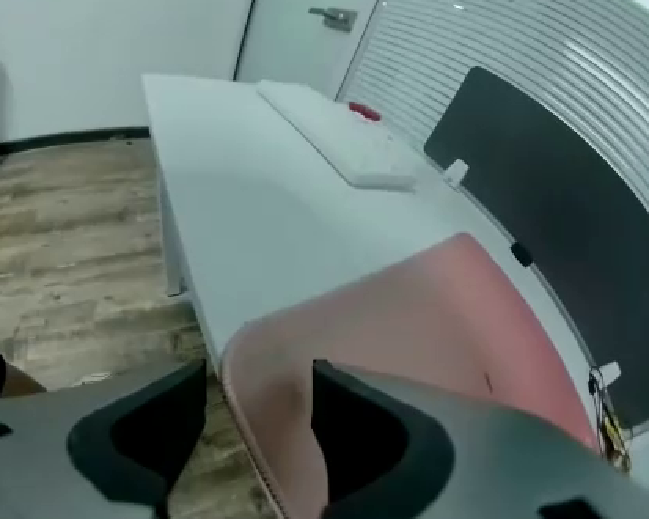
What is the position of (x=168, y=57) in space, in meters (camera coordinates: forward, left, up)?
(0.894, 0.829, 1.184)

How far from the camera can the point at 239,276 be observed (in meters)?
0.14

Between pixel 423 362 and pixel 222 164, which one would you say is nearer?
pixel 423 362

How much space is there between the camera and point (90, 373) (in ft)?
1.57

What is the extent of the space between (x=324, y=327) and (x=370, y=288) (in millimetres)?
56

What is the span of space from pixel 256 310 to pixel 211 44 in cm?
165.1

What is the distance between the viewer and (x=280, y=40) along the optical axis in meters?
0.81

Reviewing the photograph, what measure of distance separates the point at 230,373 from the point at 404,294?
0.484 feet

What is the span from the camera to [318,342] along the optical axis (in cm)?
13.7

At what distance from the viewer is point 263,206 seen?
18.8 centimetres

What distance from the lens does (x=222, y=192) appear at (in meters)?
0.18

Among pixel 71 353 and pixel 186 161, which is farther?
pixel 71 353

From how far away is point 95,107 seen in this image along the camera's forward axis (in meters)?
0.83

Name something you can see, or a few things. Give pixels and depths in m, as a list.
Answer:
- mat (450, 312): 0.214 m

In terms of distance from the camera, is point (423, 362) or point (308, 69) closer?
point (423, 362)

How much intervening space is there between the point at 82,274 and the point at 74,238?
21.0 cm

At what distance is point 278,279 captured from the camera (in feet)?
0.49

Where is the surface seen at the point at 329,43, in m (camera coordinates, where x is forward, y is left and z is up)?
(0.658, -0.060, 0.746)
